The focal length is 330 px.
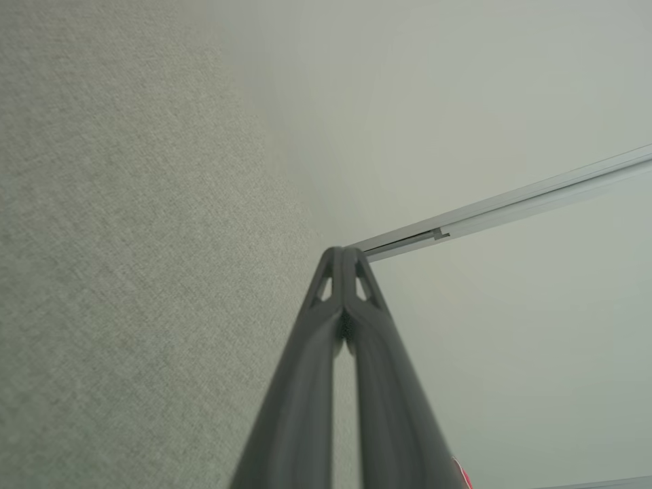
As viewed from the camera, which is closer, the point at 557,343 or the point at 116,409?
the point at 116,409

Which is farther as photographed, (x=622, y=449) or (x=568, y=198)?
(x=622, y=449)

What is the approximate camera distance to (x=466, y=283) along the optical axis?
78.5 centimetres

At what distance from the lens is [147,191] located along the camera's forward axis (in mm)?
202

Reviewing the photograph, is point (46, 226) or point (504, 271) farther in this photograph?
point (504, 271)

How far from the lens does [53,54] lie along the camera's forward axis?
0.176 metres

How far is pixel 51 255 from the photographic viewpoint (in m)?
0.148

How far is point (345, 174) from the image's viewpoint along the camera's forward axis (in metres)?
0.721

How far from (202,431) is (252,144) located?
0.259 meters

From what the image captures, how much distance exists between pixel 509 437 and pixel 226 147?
101.6cm

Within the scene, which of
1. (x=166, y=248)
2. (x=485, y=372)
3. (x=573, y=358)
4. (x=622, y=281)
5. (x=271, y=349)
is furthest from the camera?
(x=485, y=372)

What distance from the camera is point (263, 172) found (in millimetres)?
343

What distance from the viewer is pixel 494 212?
69.8cm

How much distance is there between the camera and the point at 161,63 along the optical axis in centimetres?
25.3

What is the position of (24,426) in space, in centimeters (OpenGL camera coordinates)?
(-10.9, -6.6, -12.4)

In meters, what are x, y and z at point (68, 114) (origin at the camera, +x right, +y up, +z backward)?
(-0.132, 0.067, -0.174)

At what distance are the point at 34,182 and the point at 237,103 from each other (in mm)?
233

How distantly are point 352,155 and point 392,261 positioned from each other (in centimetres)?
27.6

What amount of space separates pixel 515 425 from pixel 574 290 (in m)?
0.417

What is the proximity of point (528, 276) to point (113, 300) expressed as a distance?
80.7 centimetres

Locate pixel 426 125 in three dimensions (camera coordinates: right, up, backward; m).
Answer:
(0.198, 0.235, -0.636)

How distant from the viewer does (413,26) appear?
1.837 ft

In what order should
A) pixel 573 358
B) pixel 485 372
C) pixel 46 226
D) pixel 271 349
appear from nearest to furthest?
pixel 46 226 < pixel 271 349 < pixel 573 358 < pixel 485 372
